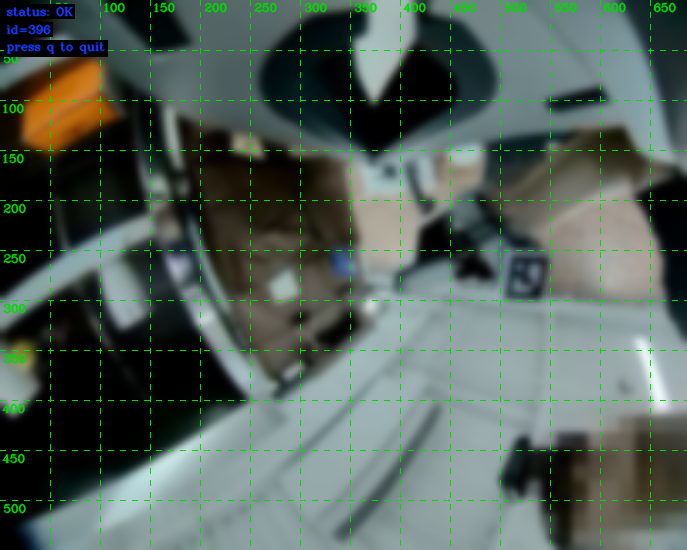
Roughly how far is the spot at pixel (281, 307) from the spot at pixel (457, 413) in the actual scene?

2.29 m

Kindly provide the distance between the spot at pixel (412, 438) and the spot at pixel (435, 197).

2.92 m

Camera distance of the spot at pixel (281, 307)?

0.29 m

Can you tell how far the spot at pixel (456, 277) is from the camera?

0.21 m

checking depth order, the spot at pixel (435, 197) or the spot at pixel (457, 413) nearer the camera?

the spot at pixel (457, 413)

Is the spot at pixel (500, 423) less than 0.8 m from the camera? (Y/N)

N

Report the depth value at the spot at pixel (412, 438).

1.28 m

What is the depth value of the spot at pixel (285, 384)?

0.29 m

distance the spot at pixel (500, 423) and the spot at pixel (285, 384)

2.28 m

